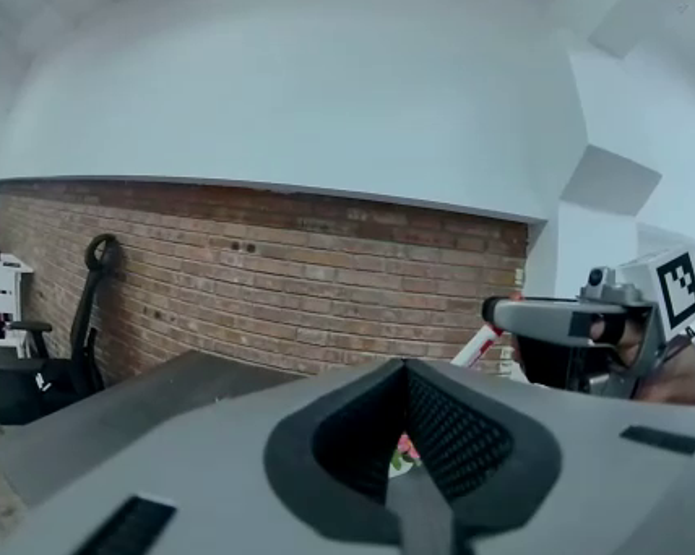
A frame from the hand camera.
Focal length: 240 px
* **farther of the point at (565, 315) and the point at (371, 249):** the point at (371, 249)
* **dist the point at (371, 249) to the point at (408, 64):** 70.9 centimeters
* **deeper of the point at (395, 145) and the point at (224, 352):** the point at (224, 352)
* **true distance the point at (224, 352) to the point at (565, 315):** 109.7 centimeters
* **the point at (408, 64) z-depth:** 66.7 centimeters
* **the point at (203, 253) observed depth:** 96.4 centimeters
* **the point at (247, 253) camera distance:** 93.4 centimeters
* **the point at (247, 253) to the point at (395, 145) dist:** 66.7 centimeters
